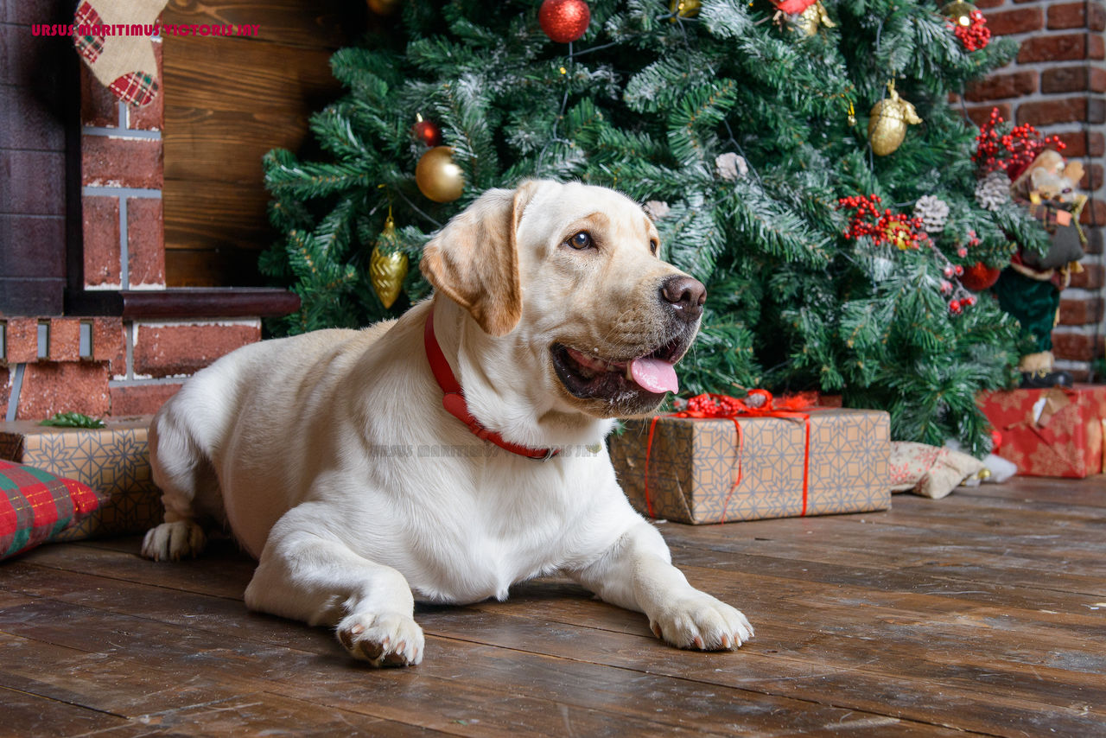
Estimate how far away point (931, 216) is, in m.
3.404
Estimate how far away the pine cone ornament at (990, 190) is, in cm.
360.5
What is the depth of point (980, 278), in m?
3.703
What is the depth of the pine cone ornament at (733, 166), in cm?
299.6
